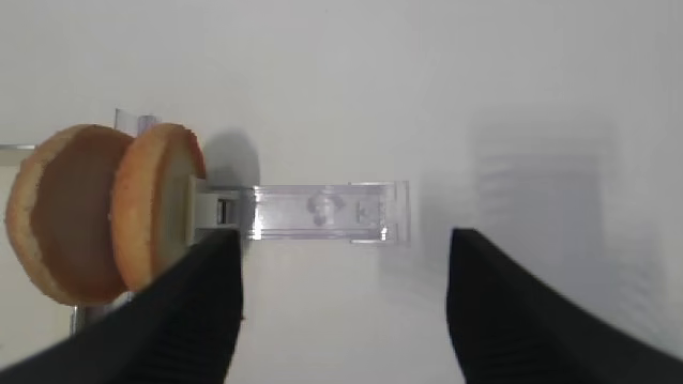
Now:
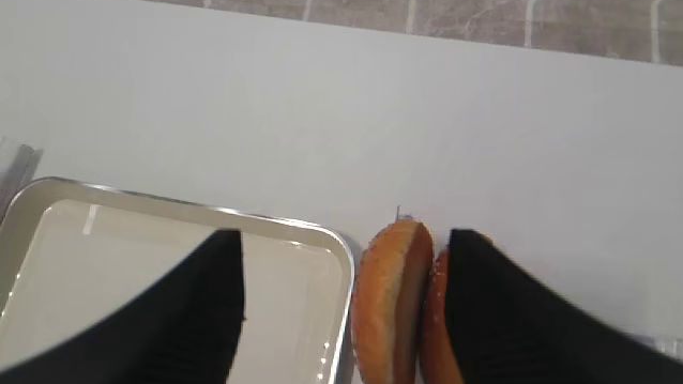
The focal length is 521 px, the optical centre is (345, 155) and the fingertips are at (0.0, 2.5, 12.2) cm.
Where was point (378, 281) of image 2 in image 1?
[18, 196]
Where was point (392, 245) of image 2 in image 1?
[37, 157]
